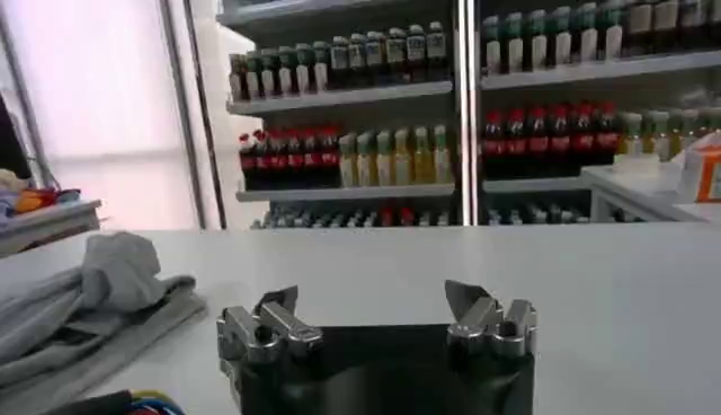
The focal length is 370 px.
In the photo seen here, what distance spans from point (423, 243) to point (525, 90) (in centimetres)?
117.7

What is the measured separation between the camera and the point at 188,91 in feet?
7.132

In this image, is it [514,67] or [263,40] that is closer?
[514,67]

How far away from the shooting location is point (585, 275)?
424 millimetres

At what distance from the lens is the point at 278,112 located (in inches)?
69.05

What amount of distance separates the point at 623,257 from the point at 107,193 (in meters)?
2.925

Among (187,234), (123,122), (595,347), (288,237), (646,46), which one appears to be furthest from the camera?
(123,122)

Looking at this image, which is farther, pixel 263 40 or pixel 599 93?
pixel 263 40

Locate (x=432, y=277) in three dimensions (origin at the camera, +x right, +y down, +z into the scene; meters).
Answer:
(0.082, 0.077, 0.452)

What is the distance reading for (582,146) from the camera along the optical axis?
1.227 m

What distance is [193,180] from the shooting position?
2.277m

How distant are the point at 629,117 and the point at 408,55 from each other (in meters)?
0.759

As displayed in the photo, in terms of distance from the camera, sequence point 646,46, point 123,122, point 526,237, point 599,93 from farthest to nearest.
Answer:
point 123,122, point 599,93, point 646,46, point 526,237

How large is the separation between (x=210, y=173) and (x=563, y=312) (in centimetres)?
225.2

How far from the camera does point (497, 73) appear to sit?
1.266m

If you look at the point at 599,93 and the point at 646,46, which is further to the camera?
the point at 599,93

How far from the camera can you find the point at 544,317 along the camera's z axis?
34.9cm

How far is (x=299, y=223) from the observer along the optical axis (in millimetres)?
1532

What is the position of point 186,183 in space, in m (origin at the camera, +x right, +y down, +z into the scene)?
(-1.124, -0.196, 2.341)

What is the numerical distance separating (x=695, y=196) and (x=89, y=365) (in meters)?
0.930

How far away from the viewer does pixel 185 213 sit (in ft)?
7.874

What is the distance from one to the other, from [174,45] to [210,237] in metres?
1.891

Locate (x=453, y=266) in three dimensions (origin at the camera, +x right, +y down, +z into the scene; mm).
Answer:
(114, 67, 481)
